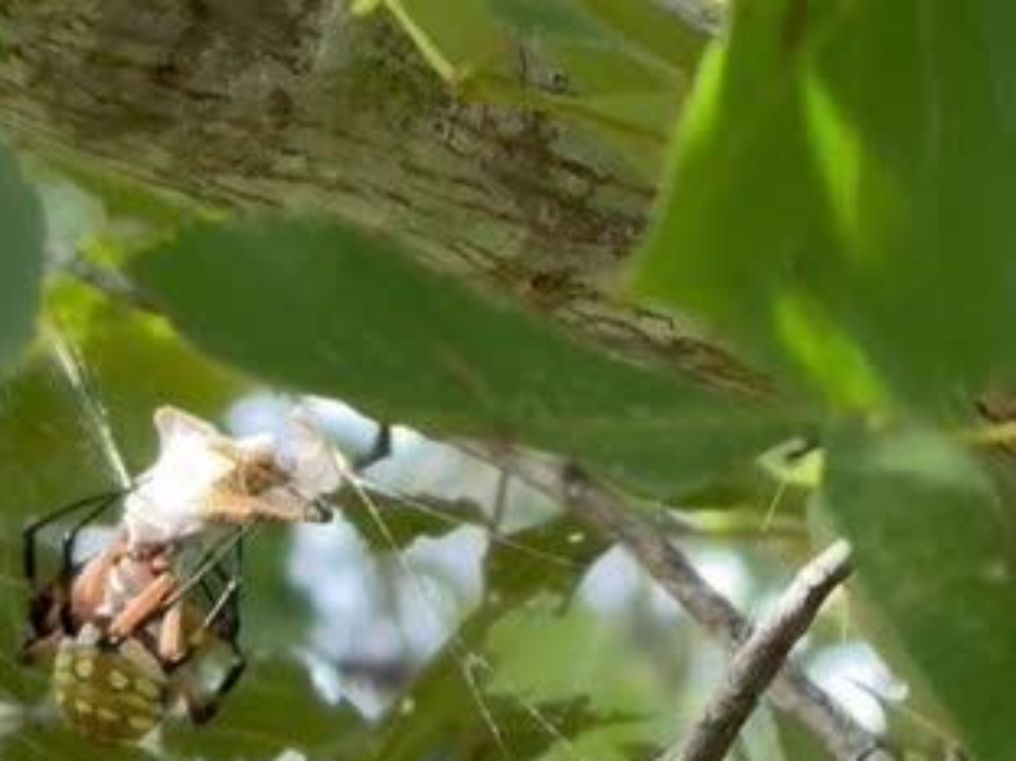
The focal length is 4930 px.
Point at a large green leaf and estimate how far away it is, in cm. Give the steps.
Location: (436, 351)
Endpoints: (142, 259), (762, 449)
Apparent size = √((762 - 142)² + (449 - 259)²) = 648 px
Actual size ≈ 6.6 cm
Depth = focal length · actual size / apparent size = 4930 · 6.6 / 648 = 50.2 cm
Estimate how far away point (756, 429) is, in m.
0.502
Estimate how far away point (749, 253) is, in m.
0.485
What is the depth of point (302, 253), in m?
0.503
